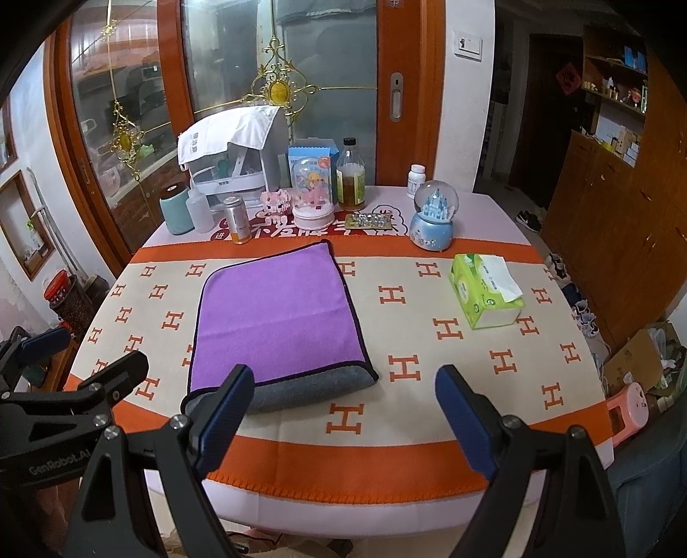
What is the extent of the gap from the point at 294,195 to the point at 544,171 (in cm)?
310.8

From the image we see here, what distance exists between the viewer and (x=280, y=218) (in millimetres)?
661

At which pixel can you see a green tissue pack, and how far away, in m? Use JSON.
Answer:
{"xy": [485, 292], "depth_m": 0.398}

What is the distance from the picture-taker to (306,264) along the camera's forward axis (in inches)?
21.06

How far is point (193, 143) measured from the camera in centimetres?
55.7

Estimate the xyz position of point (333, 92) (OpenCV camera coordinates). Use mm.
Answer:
(-33, -611, 618)

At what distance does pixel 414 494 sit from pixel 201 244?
2.340ft

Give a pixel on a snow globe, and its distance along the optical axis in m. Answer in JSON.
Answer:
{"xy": [434, 223], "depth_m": 0.522}

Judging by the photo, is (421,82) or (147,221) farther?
(147,221)

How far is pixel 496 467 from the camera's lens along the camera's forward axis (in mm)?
61

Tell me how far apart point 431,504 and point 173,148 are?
50.83 inches

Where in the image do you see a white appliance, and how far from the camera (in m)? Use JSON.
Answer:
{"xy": [232, 159], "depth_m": 0.624}

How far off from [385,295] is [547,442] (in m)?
0.424

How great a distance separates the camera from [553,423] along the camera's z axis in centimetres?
28.6

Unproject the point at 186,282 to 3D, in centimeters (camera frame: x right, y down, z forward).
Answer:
(-36.1, -2.9, 52.2)

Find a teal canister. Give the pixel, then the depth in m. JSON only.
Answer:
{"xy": [175, 215], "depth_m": 0.618}

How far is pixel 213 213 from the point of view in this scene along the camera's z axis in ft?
2.404

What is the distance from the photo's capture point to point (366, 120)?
68.9 centimetres

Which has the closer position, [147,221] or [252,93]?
[252,93]

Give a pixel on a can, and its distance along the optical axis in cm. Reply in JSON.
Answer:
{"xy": [236, 219], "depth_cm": 56.2}

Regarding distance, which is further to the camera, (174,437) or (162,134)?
(162,134)

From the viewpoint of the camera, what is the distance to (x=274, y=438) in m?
0.311
